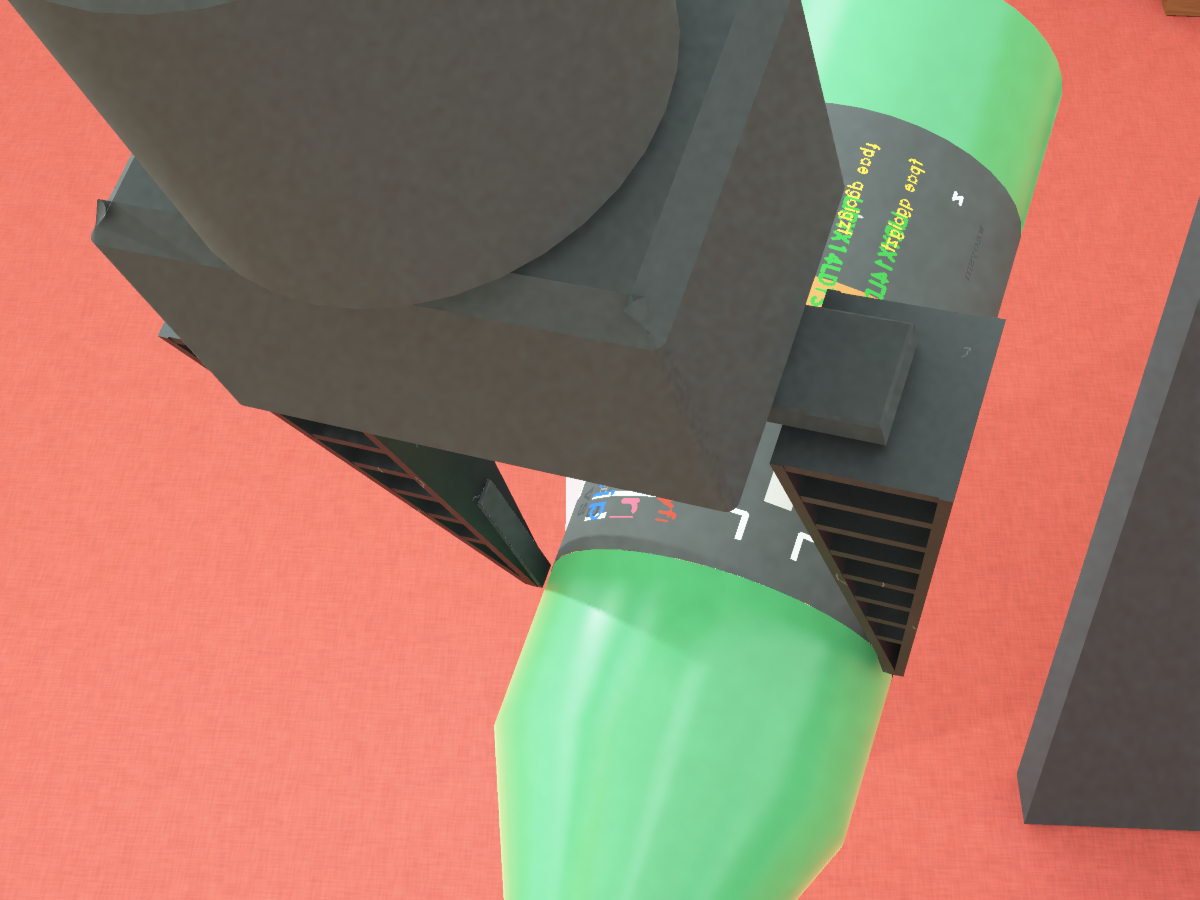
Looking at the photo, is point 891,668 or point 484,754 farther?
point 484,754

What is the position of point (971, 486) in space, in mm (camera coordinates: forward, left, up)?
(1654, -335, -33)

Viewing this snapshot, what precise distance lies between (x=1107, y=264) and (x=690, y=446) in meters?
1.73

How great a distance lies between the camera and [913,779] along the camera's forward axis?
143.2 cm

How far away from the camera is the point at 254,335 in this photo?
24.6 cm

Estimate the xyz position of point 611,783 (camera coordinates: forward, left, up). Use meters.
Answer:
(0.348, -0.002, -0.063)

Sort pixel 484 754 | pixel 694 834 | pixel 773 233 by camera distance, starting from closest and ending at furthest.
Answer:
1. pixel 773 233
2. pixel 694 834
3. pixel 484 754

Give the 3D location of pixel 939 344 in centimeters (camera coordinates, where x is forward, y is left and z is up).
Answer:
(26.2, -4.8, 1.5)

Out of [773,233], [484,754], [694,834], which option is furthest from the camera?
[484,754]

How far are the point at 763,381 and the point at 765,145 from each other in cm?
3.4

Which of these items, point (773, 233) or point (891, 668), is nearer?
point (773, 233)

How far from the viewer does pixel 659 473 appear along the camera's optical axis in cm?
24.2

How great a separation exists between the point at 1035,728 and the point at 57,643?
30.90 inches

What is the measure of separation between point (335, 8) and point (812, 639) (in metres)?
0.22

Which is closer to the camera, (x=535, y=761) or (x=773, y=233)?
(x=773, y=233)

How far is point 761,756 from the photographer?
0.35 meters

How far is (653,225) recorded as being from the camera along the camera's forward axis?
21.0 centimetres

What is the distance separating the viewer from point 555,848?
35.3cm

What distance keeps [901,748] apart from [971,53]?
1.11 meters

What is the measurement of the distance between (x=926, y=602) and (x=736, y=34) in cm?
137.5

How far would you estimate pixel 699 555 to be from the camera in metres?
0.36

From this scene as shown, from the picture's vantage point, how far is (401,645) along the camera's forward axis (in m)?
1.51

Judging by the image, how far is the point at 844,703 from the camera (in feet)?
1.19
